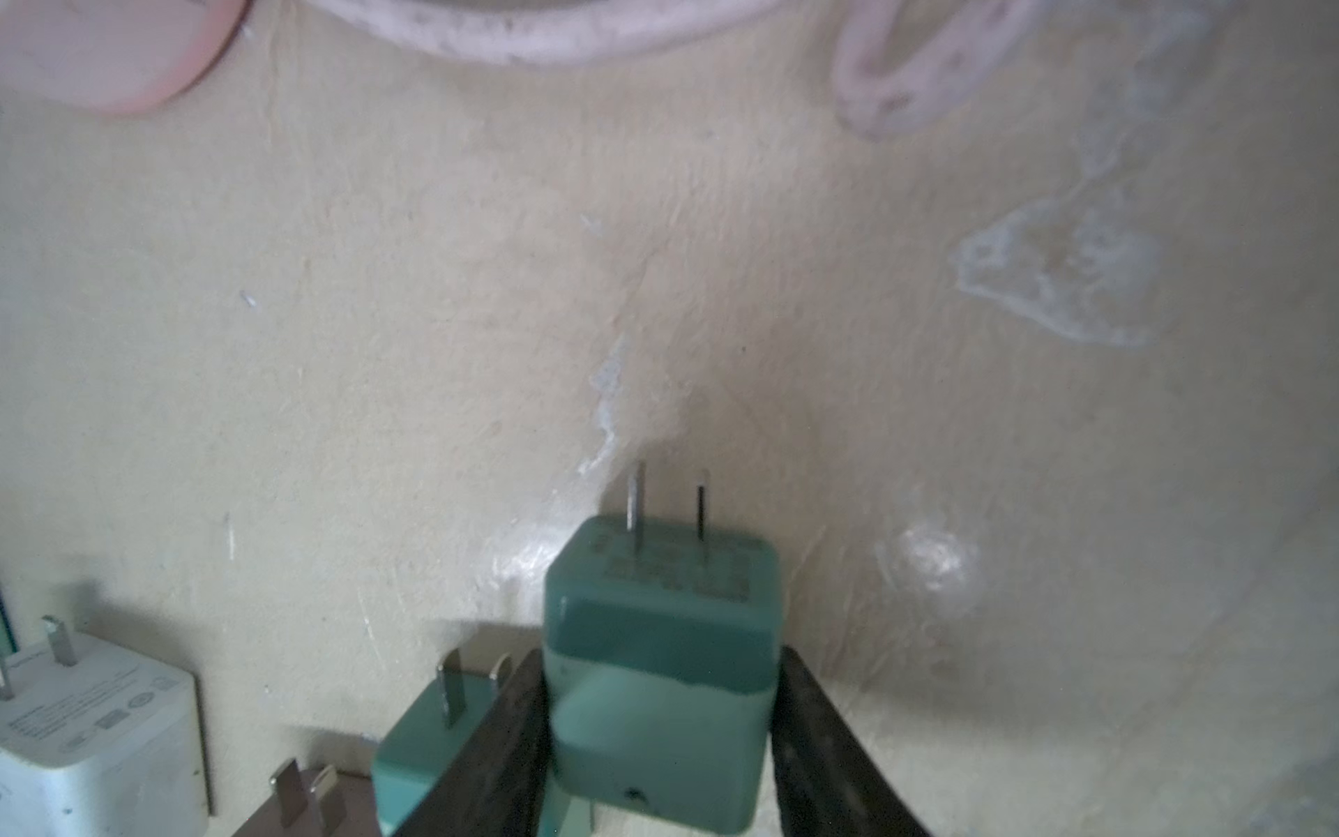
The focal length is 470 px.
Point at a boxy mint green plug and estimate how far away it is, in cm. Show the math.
Pixel: (662, 597)
Edge pixels: (544, 625), (777, 666)
Apparent size = sqrt((777 - 544)^2 + (666 - 625)^2) = 237 px
Real size ≈ 3.9 cm
Distance from the camera = focal length * real size / apparent size = 470 * 3.9 / 237 = 7.7 cm
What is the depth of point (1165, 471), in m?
0.08
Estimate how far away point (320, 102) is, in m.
0.10
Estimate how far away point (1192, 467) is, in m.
0.08
